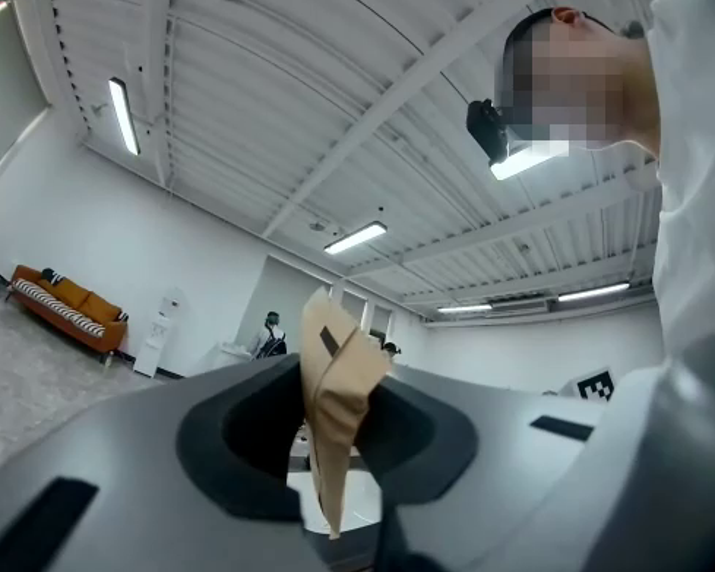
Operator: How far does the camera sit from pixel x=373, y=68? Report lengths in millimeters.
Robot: 1095 millimeters.
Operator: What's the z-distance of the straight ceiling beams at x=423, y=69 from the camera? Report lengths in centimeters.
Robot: 95.6 centimeters.
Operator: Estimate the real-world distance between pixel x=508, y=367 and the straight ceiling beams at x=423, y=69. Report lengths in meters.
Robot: 5.304 meters.
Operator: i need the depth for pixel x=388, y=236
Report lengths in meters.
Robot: 3.168 meters.
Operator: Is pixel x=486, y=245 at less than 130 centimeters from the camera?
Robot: No.
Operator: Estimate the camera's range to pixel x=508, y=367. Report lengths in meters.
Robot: 4.311 meters.
